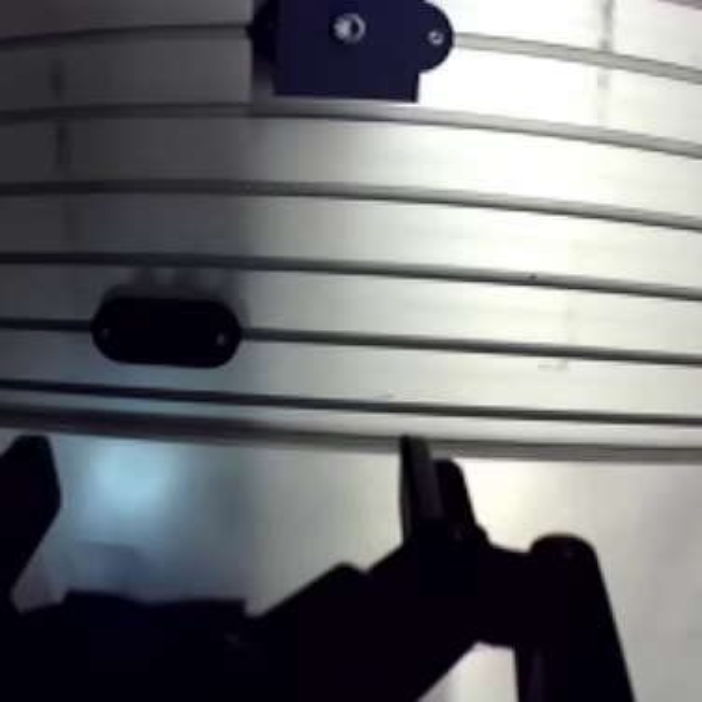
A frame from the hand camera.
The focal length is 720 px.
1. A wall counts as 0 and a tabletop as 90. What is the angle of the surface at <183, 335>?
about 75 deg
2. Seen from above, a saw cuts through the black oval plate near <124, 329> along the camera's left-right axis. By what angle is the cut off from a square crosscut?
about 89 deg
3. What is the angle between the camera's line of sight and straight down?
about 22 deg
